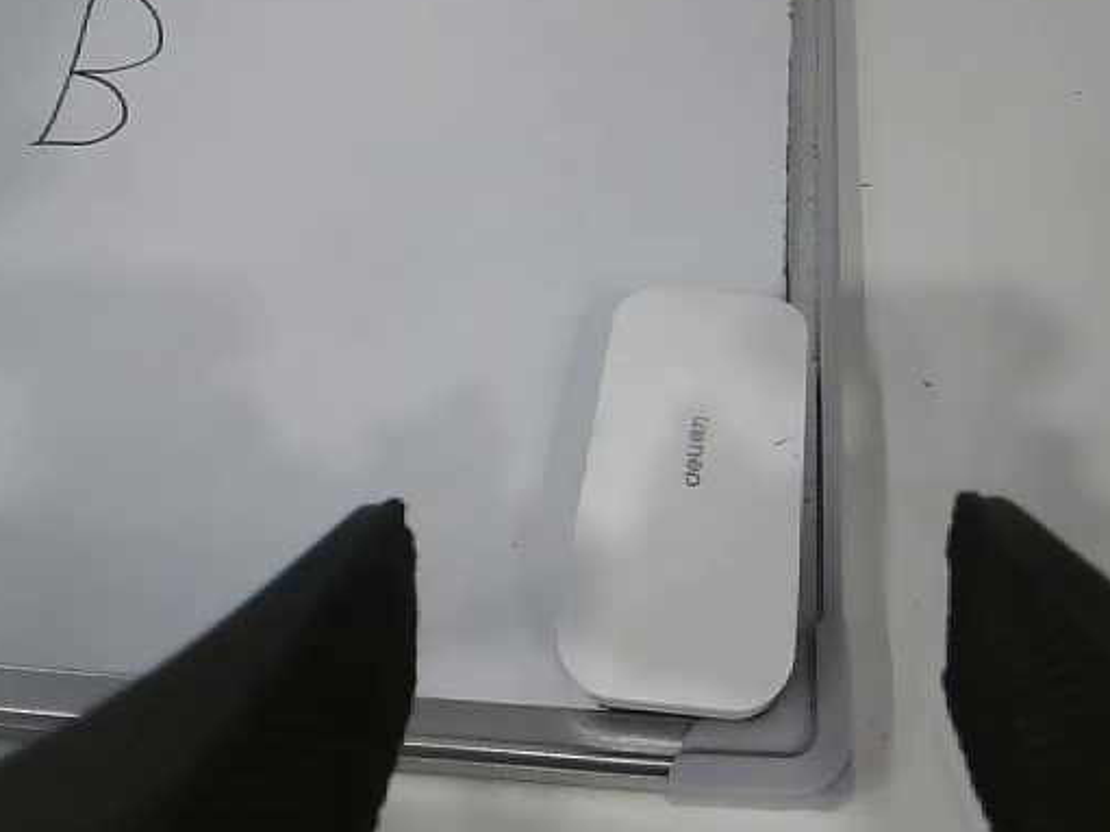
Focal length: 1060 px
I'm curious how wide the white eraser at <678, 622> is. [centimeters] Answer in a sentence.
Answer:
Width-wise, the white eraser at <678, 622> comes in at 6.1 cm.
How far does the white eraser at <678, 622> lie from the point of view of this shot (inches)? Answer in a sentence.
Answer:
From where the picture was taken, the white eraser at <678, 622> is about 11.0 in away.
